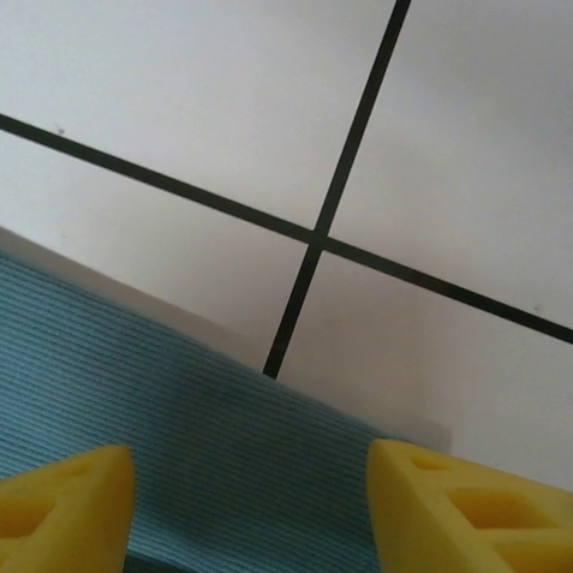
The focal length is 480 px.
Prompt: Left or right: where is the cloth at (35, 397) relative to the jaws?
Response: Left

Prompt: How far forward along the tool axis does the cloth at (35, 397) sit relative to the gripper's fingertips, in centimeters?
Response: 2.3 centimeters

